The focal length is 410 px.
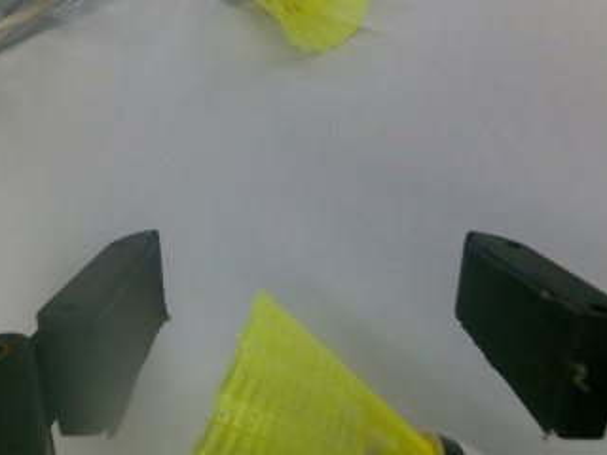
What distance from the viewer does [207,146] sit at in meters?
0.206

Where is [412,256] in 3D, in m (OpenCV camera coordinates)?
(0.042, 0.012, 0.165)

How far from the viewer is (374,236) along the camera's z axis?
0.171 meters

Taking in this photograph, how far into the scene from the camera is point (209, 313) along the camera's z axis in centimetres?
15.5

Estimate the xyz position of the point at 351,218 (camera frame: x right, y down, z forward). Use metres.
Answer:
(0.020, -0.004, 0.177)

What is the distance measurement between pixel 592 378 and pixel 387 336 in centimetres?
8.3

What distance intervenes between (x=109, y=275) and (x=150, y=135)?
15.7 centimetres

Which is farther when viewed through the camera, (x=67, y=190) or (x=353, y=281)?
(x=67, y=190)

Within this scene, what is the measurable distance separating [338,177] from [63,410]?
0.147 metres

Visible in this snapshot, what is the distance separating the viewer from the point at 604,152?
19.0 cm

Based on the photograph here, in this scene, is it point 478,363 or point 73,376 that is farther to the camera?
point 478,363

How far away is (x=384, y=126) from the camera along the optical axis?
20.7 cm

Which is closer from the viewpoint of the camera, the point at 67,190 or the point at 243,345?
the point at 243,345

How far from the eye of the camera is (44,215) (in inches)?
7.38

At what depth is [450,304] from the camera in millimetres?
154

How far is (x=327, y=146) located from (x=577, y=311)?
14.8 cm

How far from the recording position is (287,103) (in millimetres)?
221
